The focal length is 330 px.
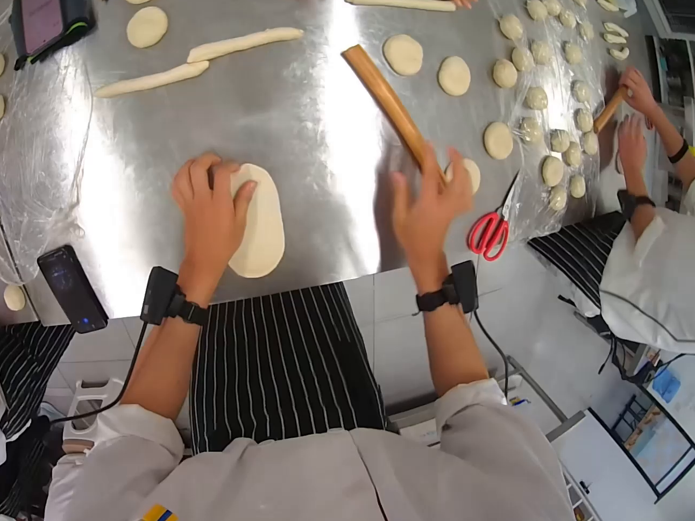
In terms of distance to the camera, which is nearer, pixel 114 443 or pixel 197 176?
pixel 114 443

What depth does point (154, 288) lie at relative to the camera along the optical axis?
34.9 cm

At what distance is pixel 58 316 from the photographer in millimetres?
422

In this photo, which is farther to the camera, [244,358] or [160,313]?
[244,358]

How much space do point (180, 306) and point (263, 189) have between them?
0.20 m

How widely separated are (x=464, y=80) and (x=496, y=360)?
207.1cm

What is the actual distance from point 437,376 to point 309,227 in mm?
305

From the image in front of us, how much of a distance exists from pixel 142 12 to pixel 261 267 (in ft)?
1.40

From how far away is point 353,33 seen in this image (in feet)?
1.31

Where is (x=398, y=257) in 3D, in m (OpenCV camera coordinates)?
(0.088, -0.004, 0.565)

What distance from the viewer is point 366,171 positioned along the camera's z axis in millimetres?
489

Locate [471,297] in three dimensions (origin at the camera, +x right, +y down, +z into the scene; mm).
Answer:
(175, 52, 440)

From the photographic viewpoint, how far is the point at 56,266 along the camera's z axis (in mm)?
384

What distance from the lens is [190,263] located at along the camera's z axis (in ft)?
1.31

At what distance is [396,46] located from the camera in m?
0.40

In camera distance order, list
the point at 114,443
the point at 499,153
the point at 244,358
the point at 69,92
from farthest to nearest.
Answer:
the point at 244,358, the point at 499,153, the point at 69,92, the point at 114,443

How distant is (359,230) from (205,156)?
25.7cm

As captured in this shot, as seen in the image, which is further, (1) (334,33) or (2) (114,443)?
(1) (334,33)

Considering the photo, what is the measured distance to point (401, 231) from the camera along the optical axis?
18.19 inches

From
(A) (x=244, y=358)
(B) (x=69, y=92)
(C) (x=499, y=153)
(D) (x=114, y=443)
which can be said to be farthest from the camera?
(A) (x=244, y=358)

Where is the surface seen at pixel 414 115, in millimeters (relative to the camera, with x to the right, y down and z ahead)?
(112, -224, 476)

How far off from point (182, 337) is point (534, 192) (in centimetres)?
68.8

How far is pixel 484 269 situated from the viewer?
1.76m
